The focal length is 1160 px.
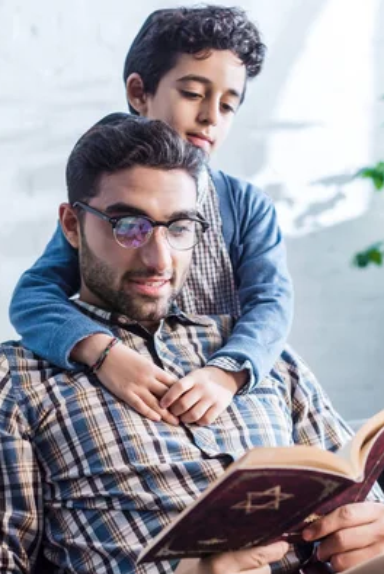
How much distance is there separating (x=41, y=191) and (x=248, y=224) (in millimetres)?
1864

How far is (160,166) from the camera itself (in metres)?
1.73

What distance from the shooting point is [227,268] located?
208 centimetres

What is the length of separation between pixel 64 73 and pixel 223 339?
225 centimetres

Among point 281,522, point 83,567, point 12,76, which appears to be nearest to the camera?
point 281,522

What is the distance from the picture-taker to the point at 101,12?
156 inches

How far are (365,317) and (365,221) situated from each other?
15.0 inches

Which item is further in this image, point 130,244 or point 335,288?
point 335,288

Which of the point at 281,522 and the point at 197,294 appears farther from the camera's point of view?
the point at 197,294

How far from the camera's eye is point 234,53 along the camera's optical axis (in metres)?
2.25

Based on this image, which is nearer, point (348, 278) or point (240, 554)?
point (240, 554)

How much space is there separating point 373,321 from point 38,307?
9.80ft

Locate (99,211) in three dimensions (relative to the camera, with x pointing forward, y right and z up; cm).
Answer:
(173, -14, 11)

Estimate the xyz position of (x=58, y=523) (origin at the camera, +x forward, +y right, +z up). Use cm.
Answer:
(158, -18, -33)

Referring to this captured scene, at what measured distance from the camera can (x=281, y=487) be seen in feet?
3.74

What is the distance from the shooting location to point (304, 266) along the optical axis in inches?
175

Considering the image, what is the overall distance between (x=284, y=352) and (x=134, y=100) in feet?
2.24

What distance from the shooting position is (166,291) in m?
1.75

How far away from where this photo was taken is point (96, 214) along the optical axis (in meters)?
1.73

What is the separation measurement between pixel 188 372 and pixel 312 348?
2.75 m

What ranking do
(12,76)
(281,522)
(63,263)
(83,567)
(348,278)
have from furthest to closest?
(348,278) → (12,76) → (63,263) → (83,567) → (281,522)

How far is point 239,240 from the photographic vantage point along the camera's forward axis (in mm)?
2162

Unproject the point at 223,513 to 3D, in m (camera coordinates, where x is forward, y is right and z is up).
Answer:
(1.14, 0.03, -0.23)
